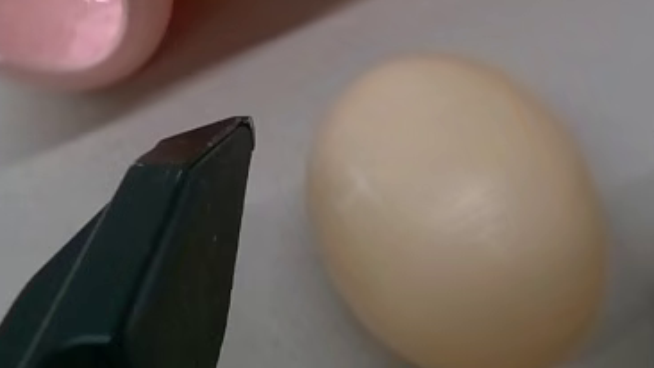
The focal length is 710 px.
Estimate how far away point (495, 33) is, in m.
0.144
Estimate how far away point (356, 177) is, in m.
0.090
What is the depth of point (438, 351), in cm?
8.7
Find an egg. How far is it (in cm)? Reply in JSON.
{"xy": [458, 220], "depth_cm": 8.4}
